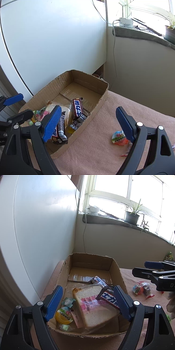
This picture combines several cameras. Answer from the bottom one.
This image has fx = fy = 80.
Please estimate how far the bread slice near (x=95, y=311) lies from the jelly cup near (x=63, y=315).
(1) 371 millimetres
(2) 69 millimetres
(3) 212 millimetres
(4) 121 millimetres
2
Please estimate how far the point at (x=103, y=250) lies from the point at (x=107, y=273).
(1) 464 millimetres
(2) 811 millimetres
(3) 152 millimetres
(4) 265 millimetres
1
Please estimate how far the point at (x=90, y=300) lies from the point at (x=61, y=235).
(1) 493 millimetres
(2) 294 millimetres
2
Please estimate how far the point at (x=86, y=249) lies from the point at (x=118, y=318).
(1) 380 millimetres
(2) 642 millimetres
2
